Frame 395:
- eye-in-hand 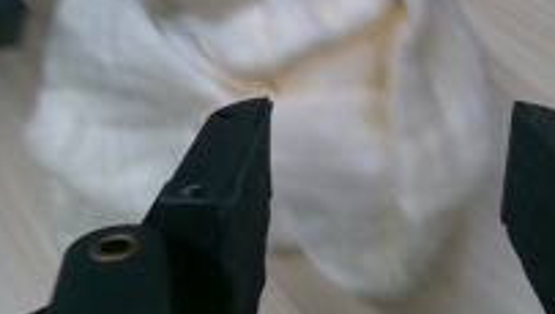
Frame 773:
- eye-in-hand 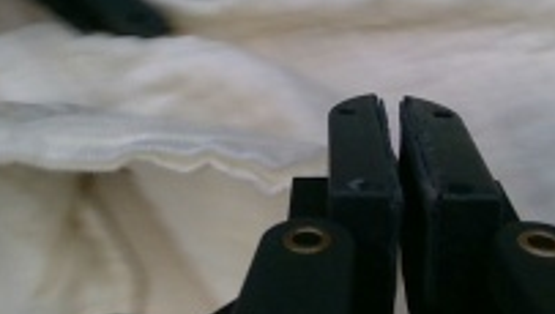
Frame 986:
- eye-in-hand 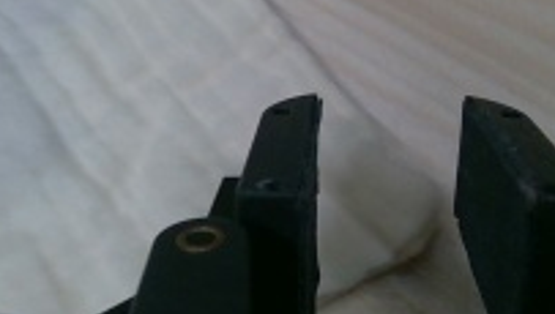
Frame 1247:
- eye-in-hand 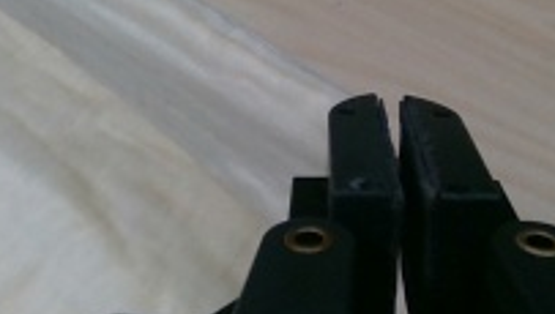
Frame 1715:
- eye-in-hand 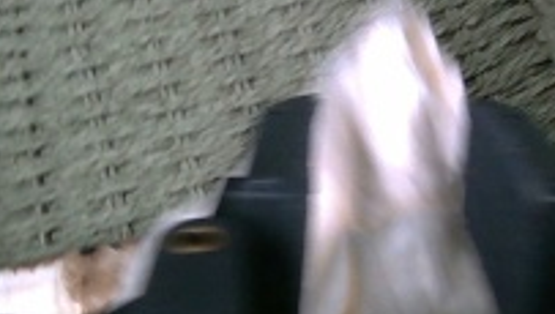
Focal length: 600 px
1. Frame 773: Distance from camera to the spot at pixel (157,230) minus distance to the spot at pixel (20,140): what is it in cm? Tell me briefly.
The spot at pixel (157,230) is 4 cm farther back.
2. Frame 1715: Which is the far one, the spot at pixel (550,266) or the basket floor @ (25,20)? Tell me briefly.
The basket floor @ (25,20) is the more distant one.
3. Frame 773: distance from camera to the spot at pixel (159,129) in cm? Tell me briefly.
The spot at pixel (159,129) sits about 14 cm away.
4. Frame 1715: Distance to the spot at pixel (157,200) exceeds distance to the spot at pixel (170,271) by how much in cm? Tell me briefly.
It's 14 cm farther away.
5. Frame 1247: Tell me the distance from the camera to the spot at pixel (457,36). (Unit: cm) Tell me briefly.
Its depth is about 23 cm.
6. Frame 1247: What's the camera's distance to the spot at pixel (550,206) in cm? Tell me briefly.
Close to 19 cm.
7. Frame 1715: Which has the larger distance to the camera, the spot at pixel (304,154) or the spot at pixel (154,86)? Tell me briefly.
I think the spot at pixel (154,86).
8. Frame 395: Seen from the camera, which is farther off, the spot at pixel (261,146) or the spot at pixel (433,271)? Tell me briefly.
That would be the spot at pixel (433,271).
